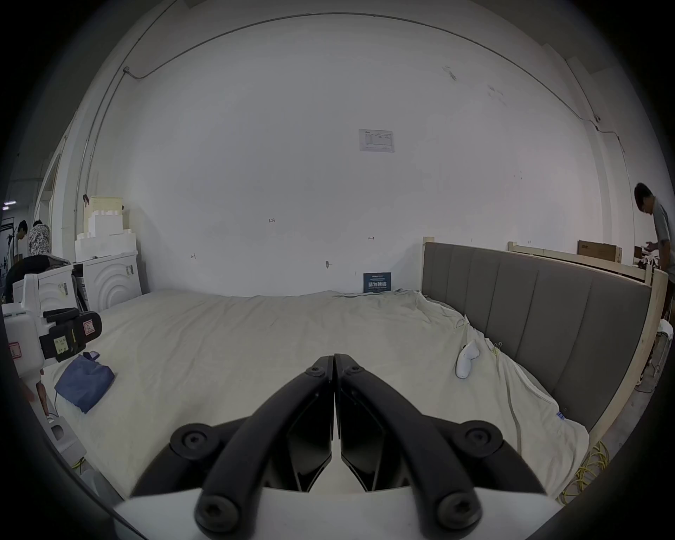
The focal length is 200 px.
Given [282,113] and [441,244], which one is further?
[282,113]

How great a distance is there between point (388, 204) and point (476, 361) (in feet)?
3.239

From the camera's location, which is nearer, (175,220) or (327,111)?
(327,111)

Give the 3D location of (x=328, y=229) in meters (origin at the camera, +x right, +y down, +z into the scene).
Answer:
(-0.056, -0.249, 1.185)

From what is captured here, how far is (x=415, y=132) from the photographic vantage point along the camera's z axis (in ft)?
3.467

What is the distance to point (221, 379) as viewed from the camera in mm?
415

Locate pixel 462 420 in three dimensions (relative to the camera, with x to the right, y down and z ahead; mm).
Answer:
(250, 298, 273)

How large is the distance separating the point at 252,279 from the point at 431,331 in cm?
108.0

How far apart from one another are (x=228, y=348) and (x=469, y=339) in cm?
77.8

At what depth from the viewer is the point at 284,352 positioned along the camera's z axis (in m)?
0.568

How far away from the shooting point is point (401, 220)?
1.177 metres

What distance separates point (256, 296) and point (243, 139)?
105.4 cm

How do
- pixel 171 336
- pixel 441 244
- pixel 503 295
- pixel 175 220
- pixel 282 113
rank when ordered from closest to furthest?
pixel 503 295
pixel 171 336
pixel 441 244
pixel 282 113
pixel 175 220

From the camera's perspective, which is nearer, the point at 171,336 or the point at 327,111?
the point at 171,336

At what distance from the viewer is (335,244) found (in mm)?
1201

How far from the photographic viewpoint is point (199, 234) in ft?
3.854

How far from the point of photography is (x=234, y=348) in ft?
1.860

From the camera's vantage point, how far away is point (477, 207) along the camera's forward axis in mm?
1150

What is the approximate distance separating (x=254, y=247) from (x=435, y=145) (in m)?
1.386

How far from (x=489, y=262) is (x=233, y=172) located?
145.2 centimetres

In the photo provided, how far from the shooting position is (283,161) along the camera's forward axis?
3.617ft

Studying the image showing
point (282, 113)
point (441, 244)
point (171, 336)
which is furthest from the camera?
point (282, 113)

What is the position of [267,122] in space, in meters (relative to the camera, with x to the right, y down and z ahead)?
(-0.470, -0.989, 1.042)
